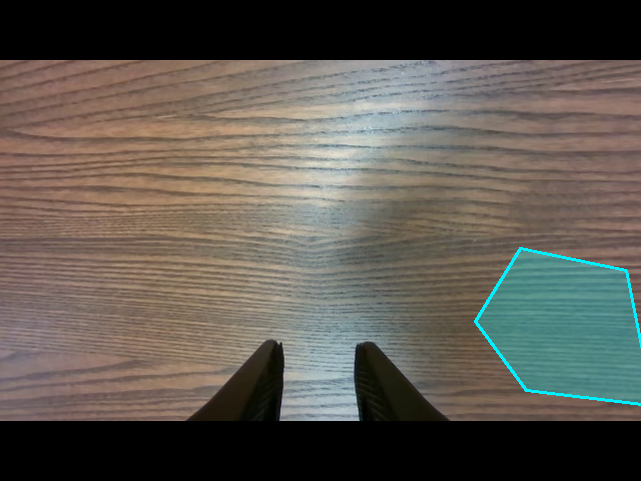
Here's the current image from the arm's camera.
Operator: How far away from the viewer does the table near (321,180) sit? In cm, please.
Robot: 18.4
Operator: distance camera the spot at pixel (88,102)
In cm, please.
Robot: 19.9
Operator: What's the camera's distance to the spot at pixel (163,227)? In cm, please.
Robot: 20.7
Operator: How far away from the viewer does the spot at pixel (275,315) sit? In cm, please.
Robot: 20.7
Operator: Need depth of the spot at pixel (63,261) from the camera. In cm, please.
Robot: 22.7
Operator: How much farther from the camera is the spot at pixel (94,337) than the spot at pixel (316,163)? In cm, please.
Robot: 5.4
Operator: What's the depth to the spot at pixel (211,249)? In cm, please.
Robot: 20.5
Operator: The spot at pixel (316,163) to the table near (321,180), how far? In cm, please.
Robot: 1.0
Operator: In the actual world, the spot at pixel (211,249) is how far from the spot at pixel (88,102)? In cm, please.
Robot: 11.8
